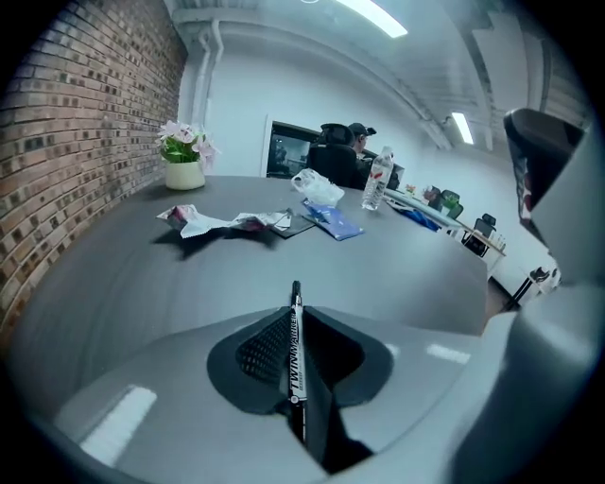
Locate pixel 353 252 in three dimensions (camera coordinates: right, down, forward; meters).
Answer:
(0.088, 0.021, 0.215)

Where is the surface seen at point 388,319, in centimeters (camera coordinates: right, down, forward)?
(9.2, 8.0, 11.9)

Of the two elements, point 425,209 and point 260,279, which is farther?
point 425,209

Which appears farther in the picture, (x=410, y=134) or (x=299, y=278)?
(x=410, y=134)

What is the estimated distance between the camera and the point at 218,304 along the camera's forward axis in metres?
0.105

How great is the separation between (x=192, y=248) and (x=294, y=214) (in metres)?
0.199

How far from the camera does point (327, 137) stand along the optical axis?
876 millimetres

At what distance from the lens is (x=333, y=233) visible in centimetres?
24.9

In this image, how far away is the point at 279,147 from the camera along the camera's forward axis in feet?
6.838

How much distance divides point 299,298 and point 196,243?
0.146 metres

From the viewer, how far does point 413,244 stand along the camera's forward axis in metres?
0.296

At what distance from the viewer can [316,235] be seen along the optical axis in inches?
9.42

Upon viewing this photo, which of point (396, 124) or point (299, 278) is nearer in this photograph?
point (299, 278)

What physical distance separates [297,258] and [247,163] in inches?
88.06

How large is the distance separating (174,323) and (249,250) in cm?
11.1

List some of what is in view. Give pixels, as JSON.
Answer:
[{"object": "black marker pen", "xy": [295, 341]}]

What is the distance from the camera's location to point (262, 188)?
17.38 inches

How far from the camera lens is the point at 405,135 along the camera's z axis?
226.4cm
